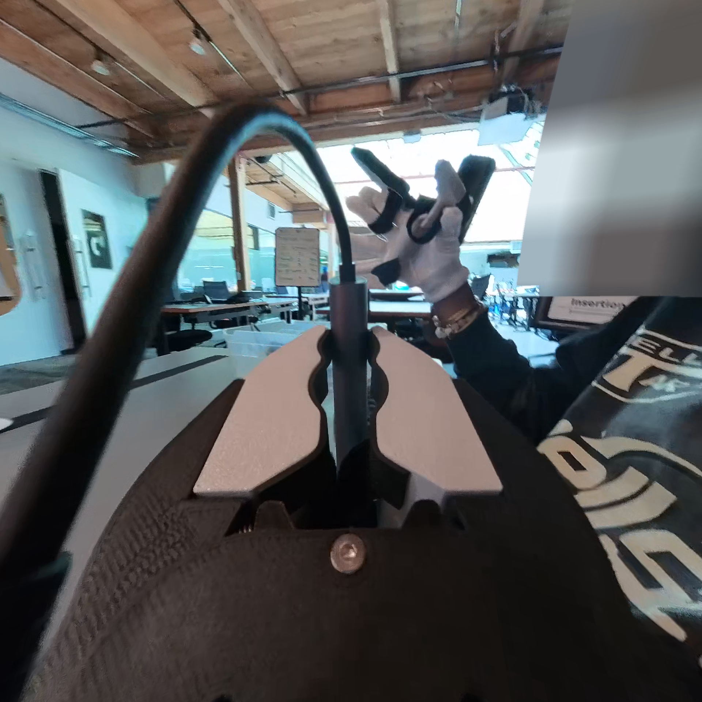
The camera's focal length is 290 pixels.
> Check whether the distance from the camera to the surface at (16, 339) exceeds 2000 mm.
Yes.
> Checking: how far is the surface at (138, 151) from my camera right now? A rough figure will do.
It's roughly 468 cm from the lens.
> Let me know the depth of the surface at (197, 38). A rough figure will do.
287 cm from the camera.
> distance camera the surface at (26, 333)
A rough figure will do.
369 cm or so.
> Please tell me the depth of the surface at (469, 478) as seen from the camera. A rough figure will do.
About 7 cm from the camera.
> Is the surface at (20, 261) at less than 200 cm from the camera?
No.
